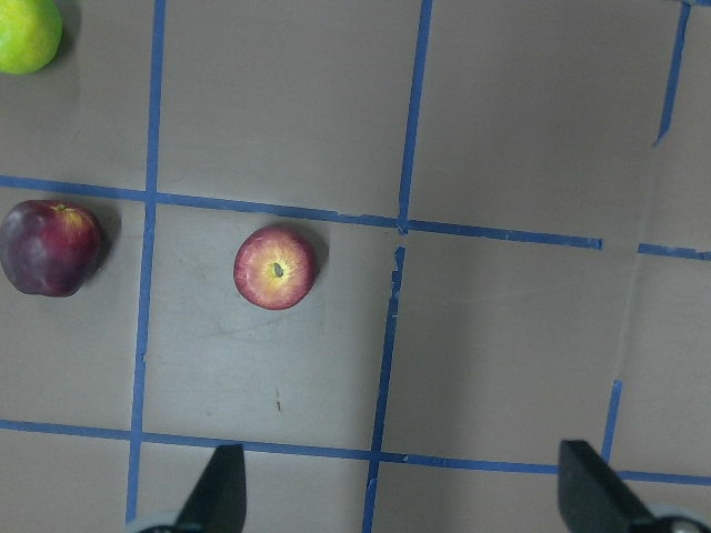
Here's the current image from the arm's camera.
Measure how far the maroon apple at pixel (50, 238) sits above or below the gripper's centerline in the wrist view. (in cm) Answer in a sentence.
The maroon apple at pixel (50, 238) is 5 cm up.

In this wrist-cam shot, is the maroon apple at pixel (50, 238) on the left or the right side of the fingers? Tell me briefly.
The maroon apple at pixel (50, 238)? left.

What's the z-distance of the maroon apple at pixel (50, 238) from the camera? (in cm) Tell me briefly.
Estimated at 42 cm.

